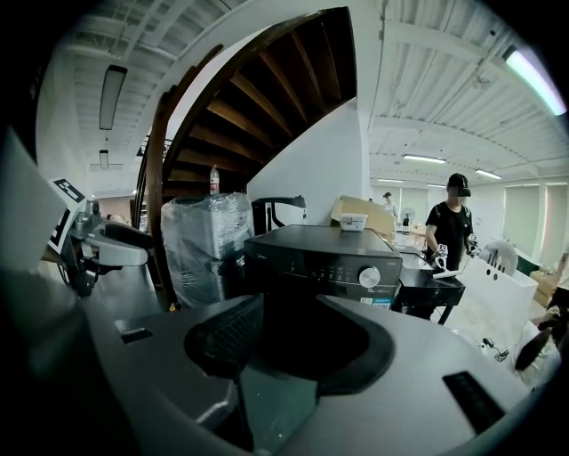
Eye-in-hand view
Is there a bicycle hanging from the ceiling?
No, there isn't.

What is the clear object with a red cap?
A plastic bottle

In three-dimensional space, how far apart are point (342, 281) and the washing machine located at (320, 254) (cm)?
The distance is about 11.6 cm.

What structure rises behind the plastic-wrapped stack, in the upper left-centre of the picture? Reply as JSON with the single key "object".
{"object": "wooden staircase"}

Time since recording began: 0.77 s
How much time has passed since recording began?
0.77 s

